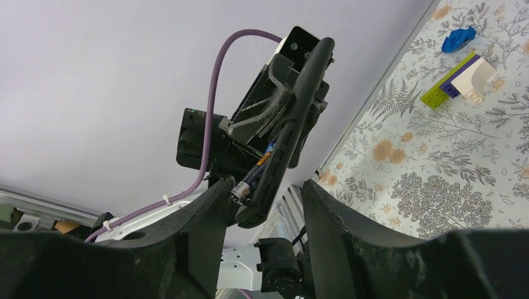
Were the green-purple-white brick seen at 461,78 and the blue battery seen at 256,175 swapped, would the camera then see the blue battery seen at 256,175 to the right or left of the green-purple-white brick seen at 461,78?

Right.

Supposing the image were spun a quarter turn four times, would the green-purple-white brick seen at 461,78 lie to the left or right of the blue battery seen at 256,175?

Right.

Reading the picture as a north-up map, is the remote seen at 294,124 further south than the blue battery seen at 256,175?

No.

